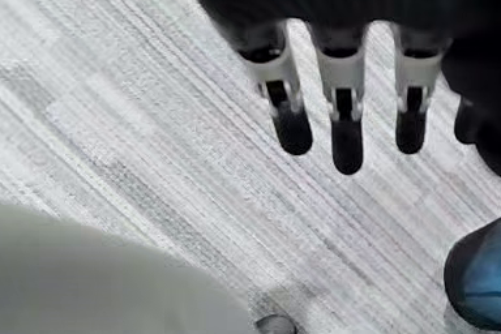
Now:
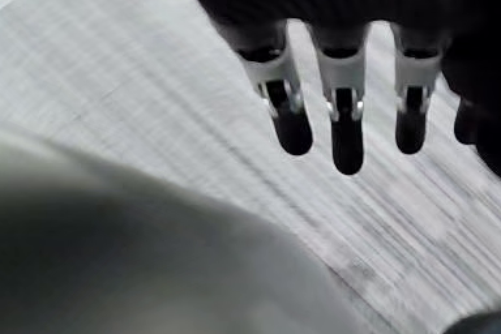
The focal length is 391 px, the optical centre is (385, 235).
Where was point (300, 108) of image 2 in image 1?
on the gripper
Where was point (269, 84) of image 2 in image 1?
on the gripper
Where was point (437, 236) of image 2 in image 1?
[455, 164]
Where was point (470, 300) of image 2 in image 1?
[482, 217]
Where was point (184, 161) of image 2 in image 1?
[242, 85]
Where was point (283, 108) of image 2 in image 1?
on the gripper
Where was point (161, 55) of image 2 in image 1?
out of view
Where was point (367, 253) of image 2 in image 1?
[398, 174]
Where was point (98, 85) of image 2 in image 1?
[163, 13]
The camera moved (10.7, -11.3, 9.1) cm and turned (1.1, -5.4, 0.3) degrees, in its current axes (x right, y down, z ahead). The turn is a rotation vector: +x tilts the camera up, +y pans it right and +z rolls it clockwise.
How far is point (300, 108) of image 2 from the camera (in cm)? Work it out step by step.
Match in image 1: it moves with the camera, so can't triangulate
Estimated depth ≈ 15.6 cm
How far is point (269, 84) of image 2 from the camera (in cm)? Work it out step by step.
Match in image 1: it moves with the camera, so can't triangulate
Estimated depth ≈ 14.0 cm
